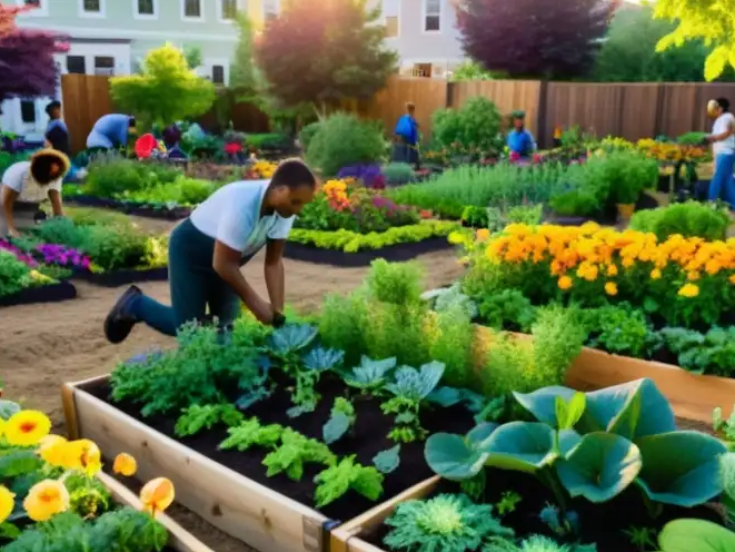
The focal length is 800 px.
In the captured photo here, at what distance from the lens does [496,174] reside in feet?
42.1

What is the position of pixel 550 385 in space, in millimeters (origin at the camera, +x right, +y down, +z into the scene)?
(910, 542, 3902)

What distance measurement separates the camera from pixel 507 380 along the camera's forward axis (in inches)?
160

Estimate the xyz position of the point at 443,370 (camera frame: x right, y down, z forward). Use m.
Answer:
(0.39, 0.48, 4.05)

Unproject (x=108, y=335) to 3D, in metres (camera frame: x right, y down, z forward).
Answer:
(-1.74, 0.40, 5.51)

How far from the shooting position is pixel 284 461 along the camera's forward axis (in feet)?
11.6

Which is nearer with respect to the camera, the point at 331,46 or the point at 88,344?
the point at 88,344

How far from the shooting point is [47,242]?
9.56 m

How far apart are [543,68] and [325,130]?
12828 millimetres

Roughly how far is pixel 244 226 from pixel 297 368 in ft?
2.80

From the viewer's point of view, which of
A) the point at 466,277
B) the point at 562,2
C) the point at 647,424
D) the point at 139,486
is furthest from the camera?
the point at 562,2

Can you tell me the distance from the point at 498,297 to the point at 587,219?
6.60 metres

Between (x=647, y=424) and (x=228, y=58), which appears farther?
(x=228, y=58)

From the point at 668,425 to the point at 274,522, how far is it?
169cm

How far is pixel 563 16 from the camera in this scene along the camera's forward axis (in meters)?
26.4

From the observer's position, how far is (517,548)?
293 cm

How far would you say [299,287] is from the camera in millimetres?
8433

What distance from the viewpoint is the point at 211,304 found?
17.4ft

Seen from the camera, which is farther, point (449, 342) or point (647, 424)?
point (449, 342)

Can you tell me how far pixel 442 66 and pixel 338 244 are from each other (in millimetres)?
25859

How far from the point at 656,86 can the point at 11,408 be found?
17216 mm

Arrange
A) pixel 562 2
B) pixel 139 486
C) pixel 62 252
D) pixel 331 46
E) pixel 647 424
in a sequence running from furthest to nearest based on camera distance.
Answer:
pixel 562 2 > pixel 331 46 > pixel 62 252 > pixel 139 486 > pixel 647 424

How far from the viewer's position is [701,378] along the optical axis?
4622 millimetres
